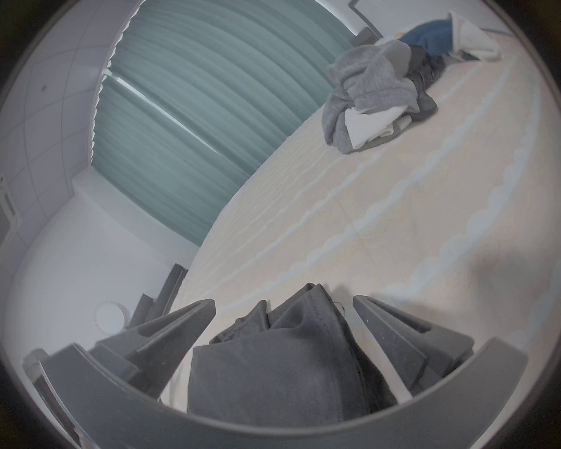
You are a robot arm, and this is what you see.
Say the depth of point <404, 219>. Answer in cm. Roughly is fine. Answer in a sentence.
Point <404, 219> appears at a camera distance of 11 cm.
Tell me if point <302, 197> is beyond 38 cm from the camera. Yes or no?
No.
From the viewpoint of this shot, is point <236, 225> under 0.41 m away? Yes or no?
No.
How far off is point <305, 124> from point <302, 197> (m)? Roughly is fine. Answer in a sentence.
A straight line from point <302, 197> to point <305, 124> would be 0.83 m long.
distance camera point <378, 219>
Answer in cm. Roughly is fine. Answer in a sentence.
The distance from the camera to point <378, 219> is 13 cm.
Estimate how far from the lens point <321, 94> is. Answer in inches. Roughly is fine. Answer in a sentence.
The camera sees point <321, 94> at a depth of 41 in.
